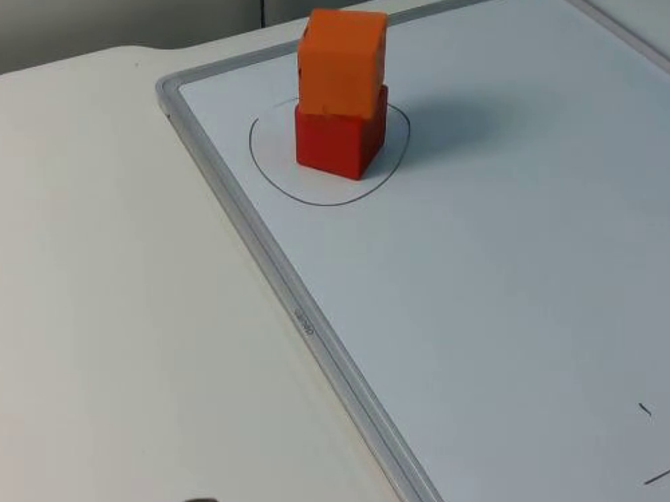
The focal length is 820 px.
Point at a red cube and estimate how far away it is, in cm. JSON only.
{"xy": [338, 145], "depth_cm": 57.4}
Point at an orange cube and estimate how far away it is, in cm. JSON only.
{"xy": [342, 48], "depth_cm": 52.3}
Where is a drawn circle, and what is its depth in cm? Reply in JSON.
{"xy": [311, 186], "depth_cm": 59.2}
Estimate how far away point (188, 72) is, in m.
0.696
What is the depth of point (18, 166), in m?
0.634
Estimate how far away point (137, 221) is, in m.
0.586
